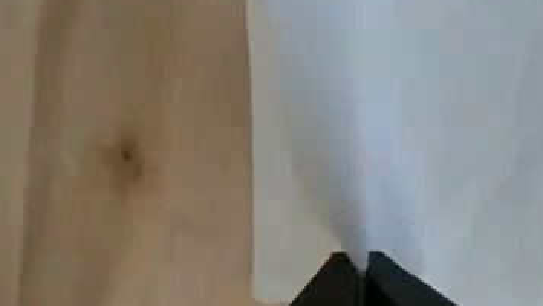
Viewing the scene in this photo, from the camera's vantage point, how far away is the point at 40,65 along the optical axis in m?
0.16

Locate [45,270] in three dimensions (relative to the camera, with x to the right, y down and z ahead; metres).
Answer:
(-0.083, 0.043, 0.183)

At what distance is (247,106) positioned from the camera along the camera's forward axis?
156mm

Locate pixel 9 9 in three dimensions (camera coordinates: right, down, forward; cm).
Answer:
(-7.6, -4.1, 15.1)

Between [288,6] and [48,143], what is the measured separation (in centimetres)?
8.9

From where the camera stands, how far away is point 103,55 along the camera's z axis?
0.15 meters

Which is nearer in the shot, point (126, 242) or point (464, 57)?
point (464, 57)

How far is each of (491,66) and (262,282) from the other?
106 millimetres

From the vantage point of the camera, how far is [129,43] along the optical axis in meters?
0.15

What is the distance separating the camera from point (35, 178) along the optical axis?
170 millimetres

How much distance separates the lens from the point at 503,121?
14.9 centimetres

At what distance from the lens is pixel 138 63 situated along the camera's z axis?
154 millimetres

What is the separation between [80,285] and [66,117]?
65 mm

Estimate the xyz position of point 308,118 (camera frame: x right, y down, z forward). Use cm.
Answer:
(1.2, -1.0, 15.4)

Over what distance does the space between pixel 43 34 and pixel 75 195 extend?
5.3 centimetres

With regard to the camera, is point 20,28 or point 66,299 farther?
point 66,299

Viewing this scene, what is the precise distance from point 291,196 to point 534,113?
0.263ft

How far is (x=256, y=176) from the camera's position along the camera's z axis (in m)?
0.16

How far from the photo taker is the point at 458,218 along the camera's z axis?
0.528ft

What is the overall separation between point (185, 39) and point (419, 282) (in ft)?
0.33
